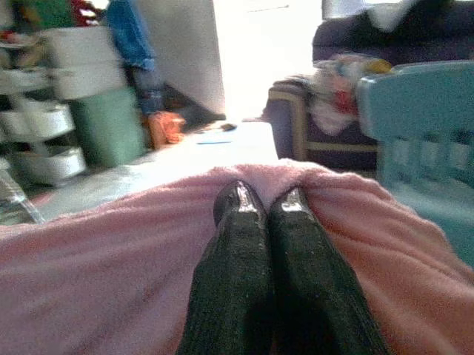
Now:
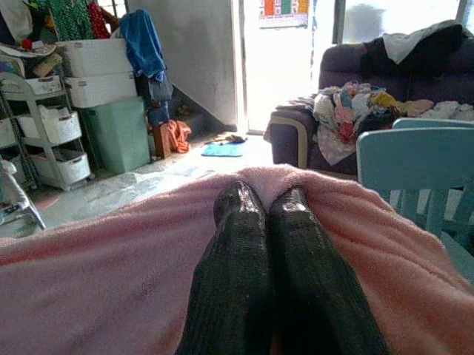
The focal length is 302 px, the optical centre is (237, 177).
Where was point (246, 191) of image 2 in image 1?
moved
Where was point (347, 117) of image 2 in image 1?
[344, 87]
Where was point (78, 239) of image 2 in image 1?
on the gripper
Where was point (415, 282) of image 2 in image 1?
on the gripper
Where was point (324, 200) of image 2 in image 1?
on the gripper
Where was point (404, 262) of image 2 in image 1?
on the gripper
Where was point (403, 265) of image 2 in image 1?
on the gripper
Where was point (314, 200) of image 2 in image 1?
on the gripper
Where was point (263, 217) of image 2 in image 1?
on the gripper
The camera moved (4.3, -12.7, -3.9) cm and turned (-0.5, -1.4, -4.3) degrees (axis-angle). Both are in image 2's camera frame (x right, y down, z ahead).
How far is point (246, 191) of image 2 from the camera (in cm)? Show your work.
Match in image 1: it moved, so can't triangulate
Estimated depth: about 9.6 cm
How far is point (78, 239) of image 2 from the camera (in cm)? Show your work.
Match in image 1: it moves with the camera, so can't triangulate
Estimated depth: about 11.4 cm
